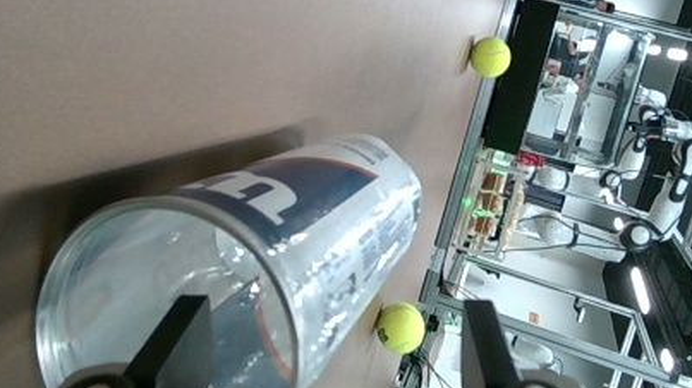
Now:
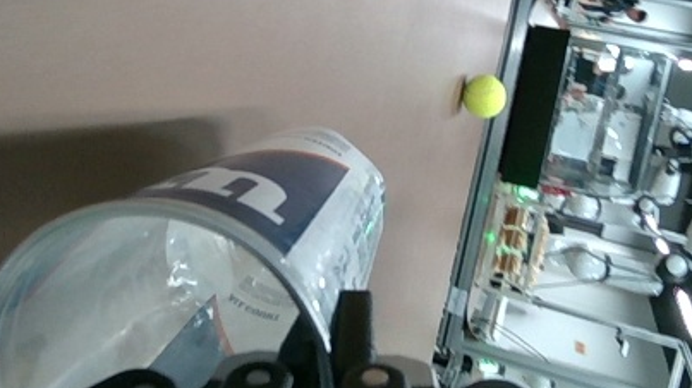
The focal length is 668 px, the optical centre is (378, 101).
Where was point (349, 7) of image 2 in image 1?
out of view
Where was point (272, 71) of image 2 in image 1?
[372, 4]
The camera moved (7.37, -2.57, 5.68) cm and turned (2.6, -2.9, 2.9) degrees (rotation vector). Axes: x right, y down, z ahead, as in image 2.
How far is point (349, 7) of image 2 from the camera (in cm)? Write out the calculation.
Same point in image 1: out of view, so can't triangulate
Depth by eye ~ 46.3 cm
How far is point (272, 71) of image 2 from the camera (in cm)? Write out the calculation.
Same point in image 1: (372, 4)
Lens distortion: small
Corrected for the turn = (372, 4) rotated by (-2.6, 2.9, -2.9) degrees = (402, 34)
Shift in x = 402 - 272 = 130 px
Pixels from centre = 402 - 378 = 24 px
Depth = (focal length * move right - pixels from centre * move ahead) / shift = (668 * 7.37 - 24 * 5.68) / 130 = (4923.16 - 136.32) / 130 = 4786.84 / 130 = 36.8 cm
